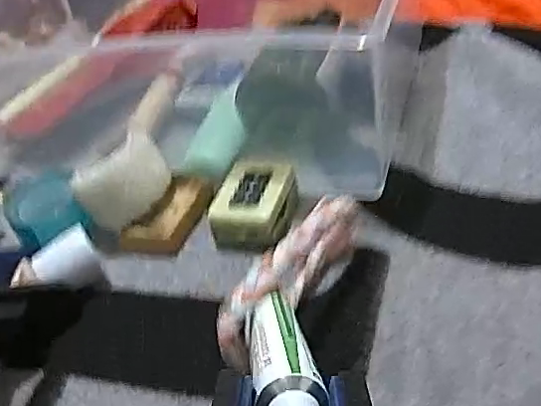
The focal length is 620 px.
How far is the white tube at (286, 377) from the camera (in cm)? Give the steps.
Actual span ≈ 1.3 cm
Opposite edges: (253, 382), (319, 373)
Span in the image = √((319 − 253)² + (382 − 373)²) = 67 px
Distance = focal length × actual span / span in the image = 620 × 1.3 / 67 = 12.0 cm
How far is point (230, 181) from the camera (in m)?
0.24
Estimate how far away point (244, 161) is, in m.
0.25
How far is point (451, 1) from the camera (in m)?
0.47
